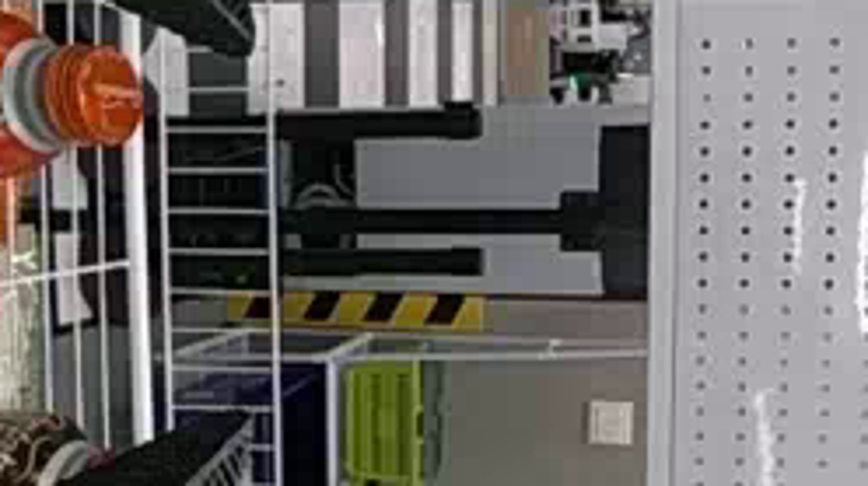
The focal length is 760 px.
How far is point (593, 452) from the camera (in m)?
2.148
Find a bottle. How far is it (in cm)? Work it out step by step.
Position in the image: (22, 99)
Edges: (28, 22), (28, 173)
Apparent size = 173 − 22 = 151 px
Actual size ≈ 5.6 cm
Depth = focal length × actual size / apparent size = 760 × 5.6 / 151 = 28.2 cm
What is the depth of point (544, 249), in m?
2.167
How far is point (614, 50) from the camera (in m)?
5.968
